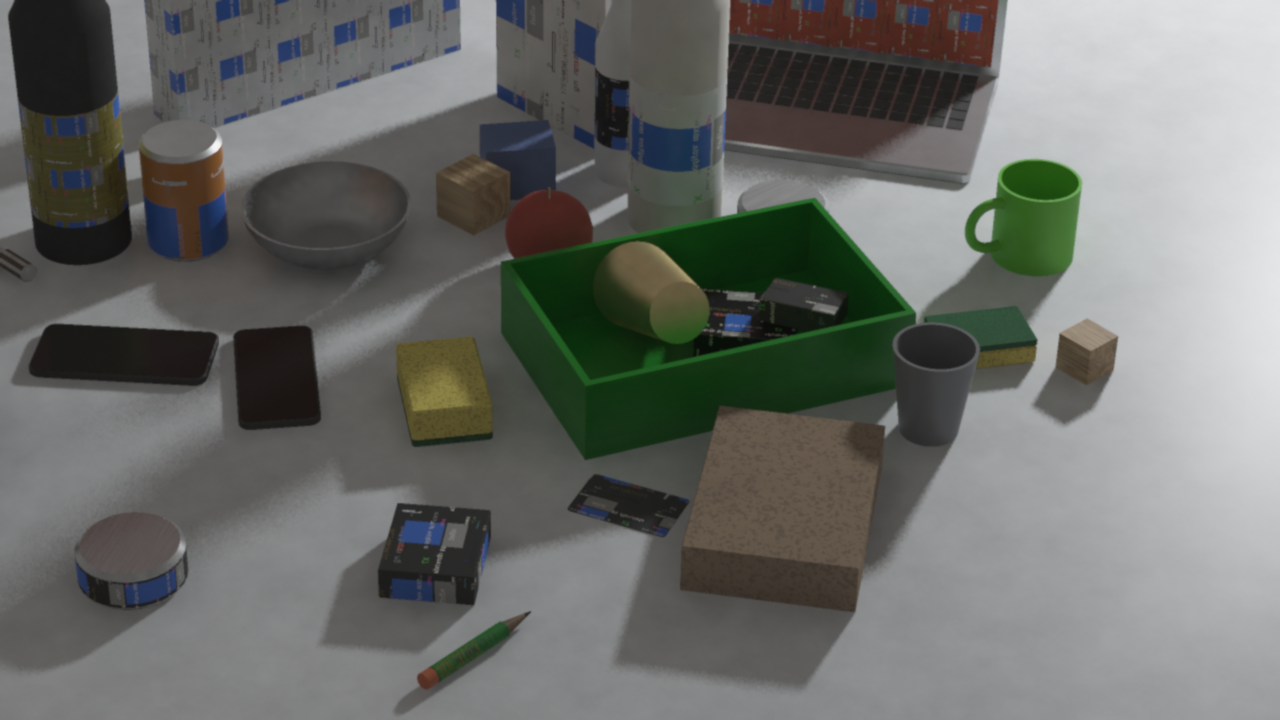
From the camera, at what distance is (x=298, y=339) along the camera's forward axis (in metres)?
2.49

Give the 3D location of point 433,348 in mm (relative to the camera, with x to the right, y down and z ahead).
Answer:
(-175, -10, 2429)

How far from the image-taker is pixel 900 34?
289.4 centimetres

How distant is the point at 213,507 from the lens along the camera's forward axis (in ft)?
7.55

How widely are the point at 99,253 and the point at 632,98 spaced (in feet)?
1.65

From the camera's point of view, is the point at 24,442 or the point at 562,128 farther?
the point at 562,128

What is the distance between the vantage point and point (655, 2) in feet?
8.25

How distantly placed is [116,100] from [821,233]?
63.6 cm

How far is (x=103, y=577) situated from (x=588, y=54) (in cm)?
80.0

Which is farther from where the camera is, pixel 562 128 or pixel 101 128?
pixel 562 128

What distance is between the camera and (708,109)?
257.2cm

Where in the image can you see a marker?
[468, 652]

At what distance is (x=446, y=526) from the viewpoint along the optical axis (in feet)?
7.35

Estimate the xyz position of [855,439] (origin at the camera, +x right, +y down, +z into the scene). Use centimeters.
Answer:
(17.4, 6.4, 232.0)

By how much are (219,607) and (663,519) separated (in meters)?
0.36

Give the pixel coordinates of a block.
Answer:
[1086, 351]

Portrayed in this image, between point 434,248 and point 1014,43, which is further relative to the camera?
point 1014,43

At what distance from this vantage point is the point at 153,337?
2.48 metres

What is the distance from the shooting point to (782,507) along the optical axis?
2.24 m
